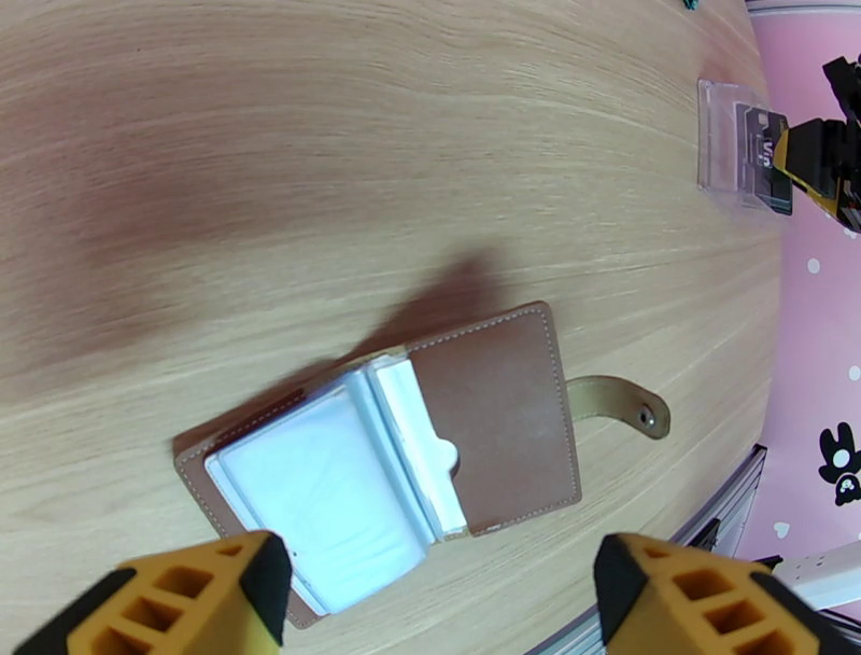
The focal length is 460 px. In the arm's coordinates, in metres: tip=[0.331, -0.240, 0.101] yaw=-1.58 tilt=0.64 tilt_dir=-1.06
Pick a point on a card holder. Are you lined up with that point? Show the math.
Card holder: at (431, 454)
Going straight down, the gripper lands at: (318, 438)
Error right in the image ≈ 0.047 m
Error up in the image ≈ -0.017 m
Image right, in the arm's axes = (cos(yaw), sin(yaw)) = (cos(-1.58), sin(-1.58)) = (-0.009, -1.000)
Image up, in the arm's axes = (-sin(yaw), cos(yaw)) = (1.000, -0.009)
Move = error right × image right + error up × image up = 0.047 × (-0.009, -1.000) + (-0.017) × (1.000, -0.009) = (-0.017, -0.047) m
New position = tip + move = (0.331, -0.240) + (-0.017, -0.047) = (0.314, -0.287) m
Distance to move = √((-0.017)² + (-0.047)²) = 0.050 m
Lined up (within 0.02 m)? 0.050 ≥ 0.02, so no
